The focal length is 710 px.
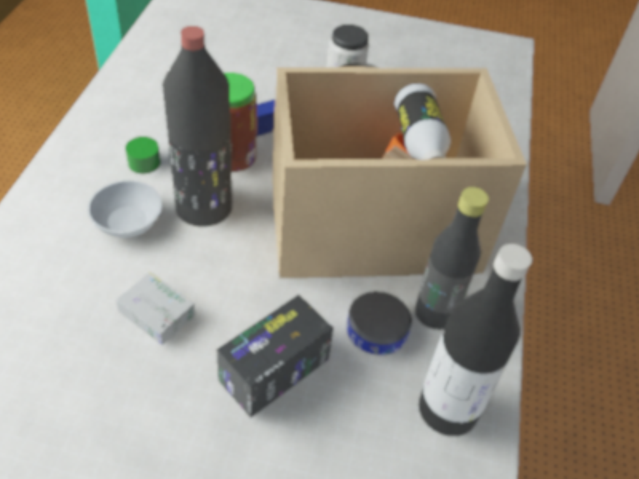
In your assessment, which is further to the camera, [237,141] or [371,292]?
[237,141]

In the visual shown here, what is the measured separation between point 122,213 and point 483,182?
1.747 ft

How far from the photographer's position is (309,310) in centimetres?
88.6

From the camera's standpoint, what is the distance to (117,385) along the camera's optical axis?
34.80 inches

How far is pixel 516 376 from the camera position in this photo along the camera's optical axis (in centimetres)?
93.8

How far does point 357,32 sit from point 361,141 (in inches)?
9.10

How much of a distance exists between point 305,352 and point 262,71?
25.97 inches

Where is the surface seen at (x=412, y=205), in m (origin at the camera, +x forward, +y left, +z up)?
(0.918, -0.121, 0.045)

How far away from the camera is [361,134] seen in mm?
1069

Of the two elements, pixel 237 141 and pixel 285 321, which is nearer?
pixel 285 321

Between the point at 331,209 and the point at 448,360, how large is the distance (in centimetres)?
24.9

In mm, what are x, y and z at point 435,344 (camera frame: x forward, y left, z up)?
(960, -155, -140)

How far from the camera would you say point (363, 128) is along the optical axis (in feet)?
3.48

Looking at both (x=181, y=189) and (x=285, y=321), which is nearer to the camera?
(x=285, y=321)

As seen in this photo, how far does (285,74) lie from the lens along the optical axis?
96.5cm

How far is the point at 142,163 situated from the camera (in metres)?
1.11

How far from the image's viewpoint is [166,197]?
109.9 centimetres
